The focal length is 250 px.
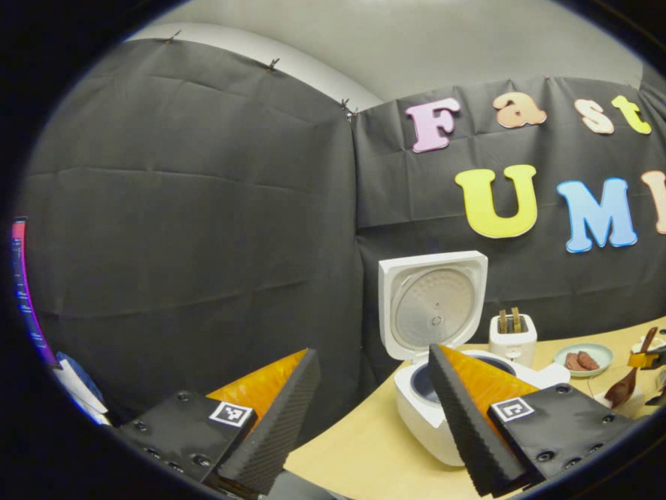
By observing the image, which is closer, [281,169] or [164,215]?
[164,215]

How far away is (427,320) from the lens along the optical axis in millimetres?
493

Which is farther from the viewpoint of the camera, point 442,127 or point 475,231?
point 442,127

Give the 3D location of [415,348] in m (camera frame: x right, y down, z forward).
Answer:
(0.191, 0.271, 0.508)

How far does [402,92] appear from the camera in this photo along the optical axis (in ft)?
8.499

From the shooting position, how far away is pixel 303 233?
39.13 inches

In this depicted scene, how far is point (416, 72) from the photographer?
2074 millimetres

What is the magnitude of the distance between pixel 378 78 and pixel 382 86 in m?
0.196

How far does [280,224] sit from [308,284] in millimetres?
298

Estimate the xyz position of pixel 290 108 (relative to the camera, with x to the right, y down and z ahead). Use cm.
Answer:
(-24.0, -78.1, 98.5)

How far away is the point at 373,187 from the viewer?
48.15 inches

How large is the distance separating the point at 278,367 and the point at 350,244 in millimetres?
1094

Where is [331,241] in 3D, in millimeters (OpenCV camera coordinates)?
(-8, -45, 1110)

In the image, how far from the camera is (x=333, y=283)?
1.085 metres

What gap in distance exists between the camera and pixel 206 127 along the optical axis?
2.166 ft

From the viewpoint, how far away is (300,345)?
0.907 metres

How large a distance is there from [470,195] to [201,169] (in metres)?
1.030

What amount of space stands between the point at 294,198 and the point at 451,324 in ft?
2.581

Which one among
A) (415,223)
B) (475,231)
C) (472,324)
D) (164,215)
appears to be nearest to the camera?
(472,324)

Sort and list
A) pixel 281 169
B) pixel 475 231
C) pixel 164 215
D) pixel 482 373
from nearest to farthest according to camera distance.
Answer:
pixel 482 373, pixel 164 215, pixel 475 231, pixel 281 169

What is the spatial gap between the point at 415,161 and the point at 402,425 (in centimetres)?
120.8

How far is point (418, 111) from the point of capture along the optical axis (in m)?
1.062

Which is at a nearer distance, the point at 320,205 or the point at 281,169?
the point at 281,169
